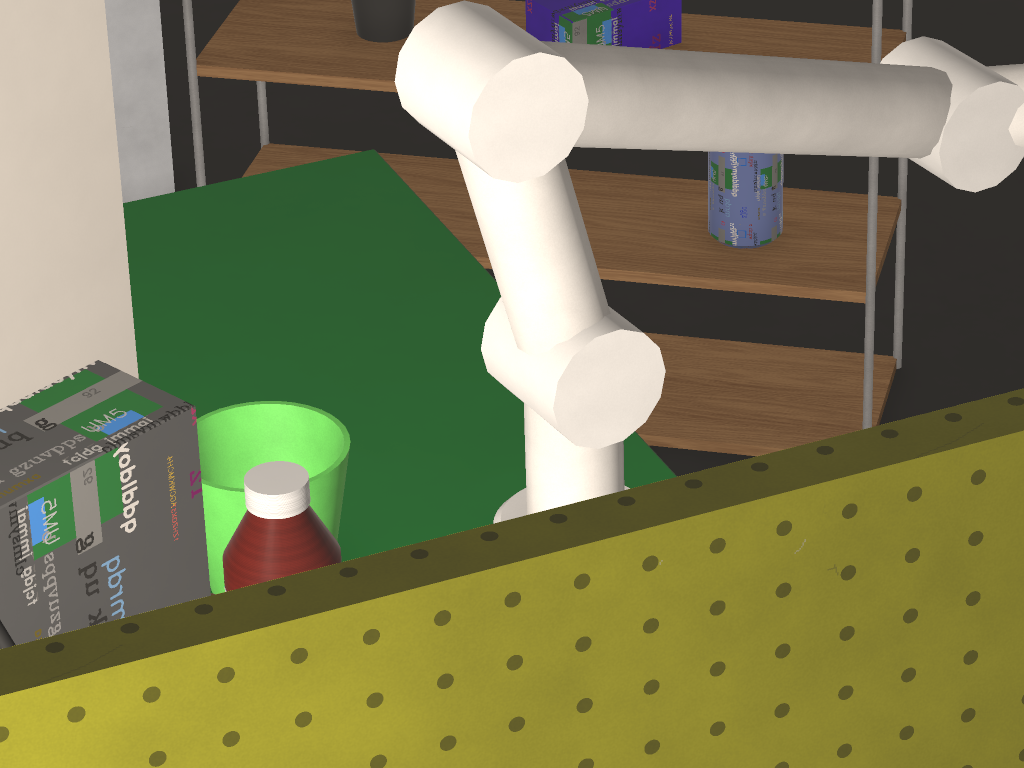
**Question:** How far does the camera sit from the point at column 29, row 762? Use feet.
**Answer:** 3.0 ft

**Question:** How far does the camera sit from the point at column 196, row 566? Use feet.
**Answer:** 5.4 ft

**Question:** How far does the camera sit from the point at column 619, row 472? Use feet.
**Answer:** 6.0 ft

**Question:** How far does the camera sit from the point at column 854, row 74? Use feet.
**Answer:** 6.2 ft

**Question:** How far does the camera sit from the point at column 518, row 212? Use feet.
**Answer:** 5.6 ft

